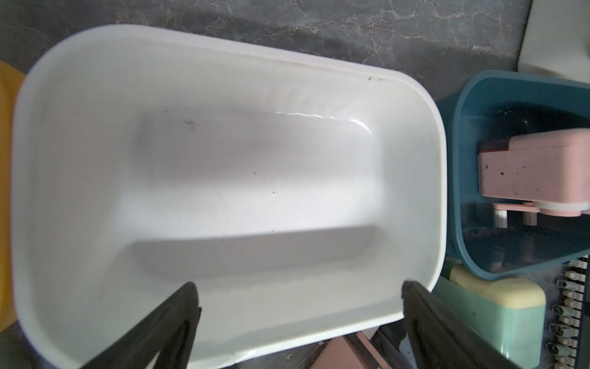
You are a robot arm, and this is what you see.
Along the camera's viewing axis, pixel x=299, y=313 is 14.3 cm out.
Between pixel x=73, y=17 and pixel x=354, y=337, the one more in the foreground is pixel x=73, y=17.
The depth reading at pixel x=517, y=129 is 27.3 cm.
